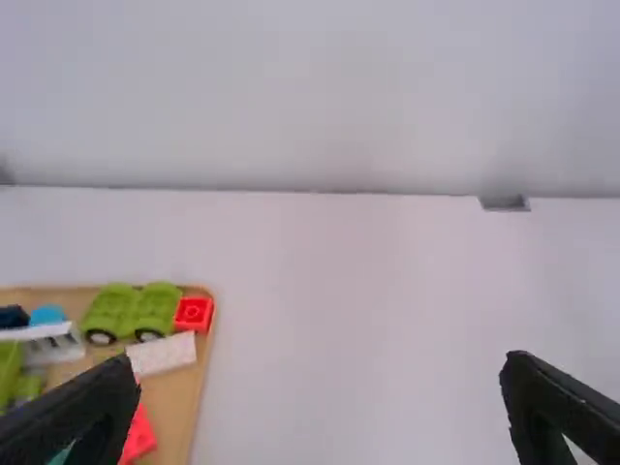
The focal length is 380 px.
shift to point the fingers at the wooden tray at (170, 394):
Left by 14 cm, down by 21 cm.
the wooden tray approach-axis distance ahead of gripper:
18 cm.
